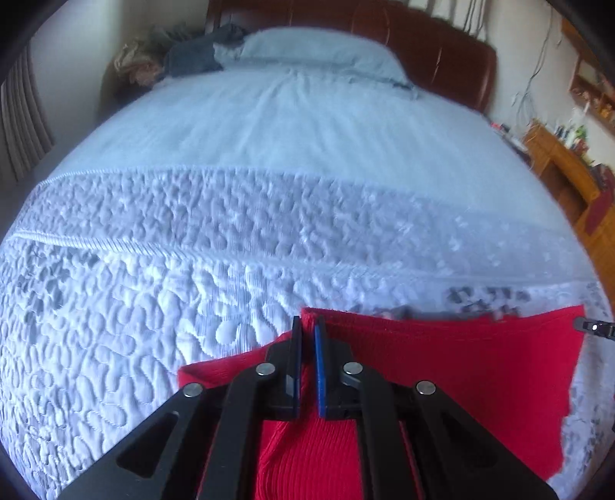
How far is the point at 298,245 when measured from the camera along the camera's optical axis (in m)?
0.251

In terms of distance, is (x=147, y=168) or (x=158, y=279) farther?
(x=147, y=168)

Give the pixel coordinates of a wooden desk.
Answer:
(562, 161)

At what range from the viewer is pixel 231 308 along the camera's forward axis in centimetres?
19.7

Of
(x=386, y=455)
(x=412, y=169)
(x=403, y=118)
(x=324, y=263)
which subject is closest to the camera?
(x=386, y=455)

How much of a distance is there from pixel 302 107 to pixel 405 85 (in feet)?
1.979

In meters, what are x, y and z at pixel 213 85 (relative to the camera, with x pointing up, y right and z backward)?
(0.556, -0.292, -0.546)

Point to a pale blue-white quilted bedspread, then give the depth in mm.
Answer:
[160,277], 198 mm

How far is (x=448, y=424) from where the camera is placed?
4.6cm

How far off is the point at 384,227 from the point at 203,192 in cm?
23.7

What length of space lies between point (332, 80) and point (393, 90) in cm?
25.3

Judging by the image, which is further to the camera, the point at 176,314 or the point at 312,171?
the point at 312,171

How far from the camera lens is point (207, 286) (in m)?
0.204

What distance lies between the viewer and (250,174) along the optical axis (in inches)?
12.12

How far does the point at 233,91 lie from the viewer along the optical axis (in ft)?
1.685

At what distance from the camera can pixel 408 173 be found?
0.381m

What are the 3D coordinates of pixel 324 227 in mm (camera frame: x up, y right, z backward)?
(40, 21, -272)

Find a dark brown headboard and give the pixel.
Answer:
(442, 45)

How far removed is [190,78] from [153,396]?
0.981 metres

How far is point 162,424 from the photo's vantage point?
4.5 cm
